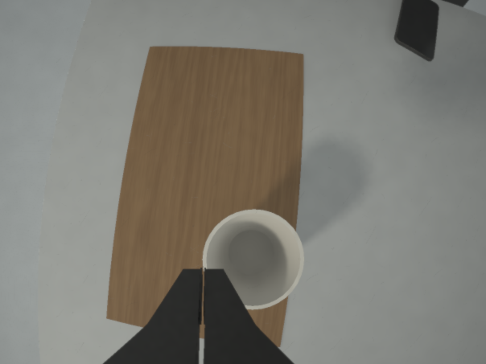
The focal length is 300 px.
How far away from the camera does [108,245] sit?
33.2cm

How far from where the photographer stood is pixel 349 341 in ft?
1.022

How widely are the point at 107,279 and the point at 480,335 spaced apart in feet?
1.716

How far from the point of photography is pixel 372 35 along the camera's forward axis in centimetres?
38.0

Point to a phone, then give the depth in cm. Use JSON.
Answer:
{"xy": [418, 24], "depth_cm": 37.6}

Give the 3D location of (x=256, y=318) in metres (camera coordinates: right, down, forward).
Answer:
(0.017, 0.154, 0.317)

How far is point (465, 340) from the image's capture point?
0.305 meters

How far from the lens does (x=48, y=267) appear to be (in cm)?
32.7

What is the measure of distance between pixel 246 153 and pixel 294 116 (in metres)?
0.075

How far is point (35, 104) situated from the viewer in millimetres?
1298

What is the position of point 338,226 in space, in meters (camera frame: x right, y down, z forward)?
(0.110, 0.051, 0.335)

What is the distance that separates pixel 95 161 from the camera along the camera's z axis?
0.350 metres

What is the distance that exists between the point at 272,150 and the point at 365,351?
0.272 meters

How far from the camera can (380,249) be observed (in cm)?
33.0

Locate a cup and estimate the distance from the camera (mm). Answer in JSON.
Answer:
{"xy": [256, 256], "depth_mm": 325}
